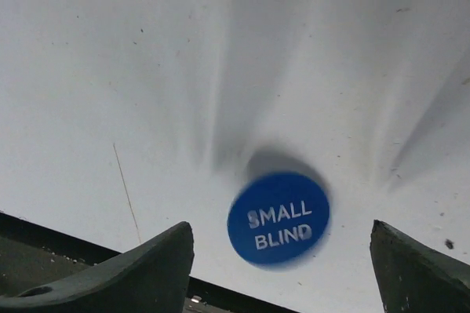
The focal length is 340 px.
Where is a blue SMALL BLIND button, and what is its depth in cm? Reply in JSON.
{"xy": [281, 211], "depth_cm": 16.3}
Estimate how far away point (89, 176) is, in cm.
16.8
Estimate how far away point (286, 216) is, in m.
0.164
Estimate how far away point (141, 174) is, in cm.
16.5
